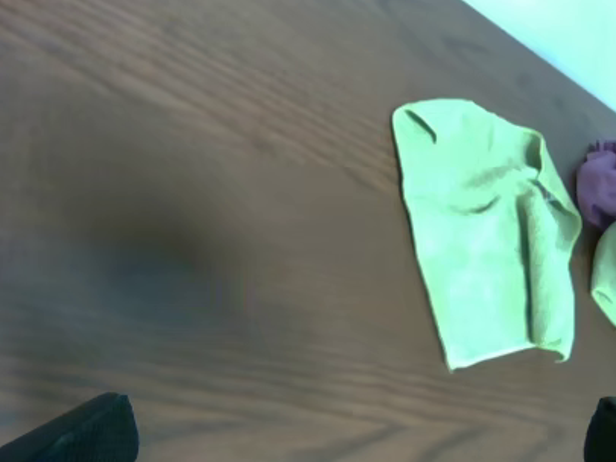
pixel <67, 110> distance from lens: 289 mm
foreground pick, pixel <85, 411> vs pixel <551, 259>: pixel <85, 411>
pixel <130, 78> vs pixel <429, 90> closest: pixel <130, 78>
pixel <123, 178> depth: 291 mm
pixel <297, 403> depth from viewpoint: 292 mm
